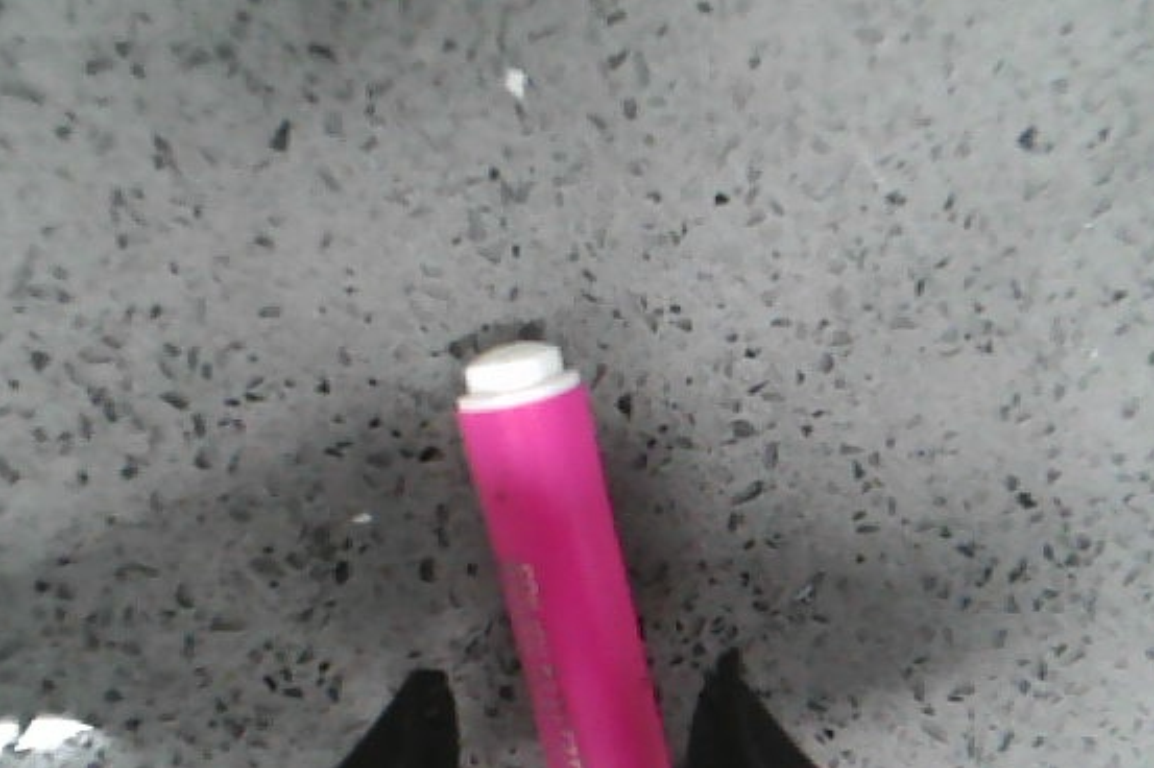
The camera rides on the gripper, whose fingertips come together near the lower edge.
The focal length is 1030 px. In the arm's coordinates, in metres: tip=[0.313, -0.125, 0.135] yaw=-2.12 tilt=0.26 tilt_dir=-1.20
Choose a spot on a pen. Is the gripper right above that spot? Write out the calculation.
Pen: pixel (549, 602)
Going straight down, the gripper lands at: (564, 715)
Gap right in the image: about -0.002 m
Gap up in the image: about 0.014 m
Image right, in the arm's axes = (cos(yaw), sin(yaw)) = (cos(-2.12), sin(-2.12)) = (-0.522, -0.853)
Image up, in the arm's axes = (-sin(yaw), cos(yaw)) = (0.853, -0.522)
Move = gap right * image right + gap up * image up = -0.002 * (-0.522, -0.853) + 0.014 * (0.853, -0.522) = (0.013, -0.006) m
Goal = tip + move = (0.313, -0.125) + (0.013, -0.006) = (0.326, -0.131) m
Distance to move = sqrt(0.013^2 + (-0.006)^2) = 0.014 m
Lined up (within 0.02 m)? 0.014 < 0.02, so yes
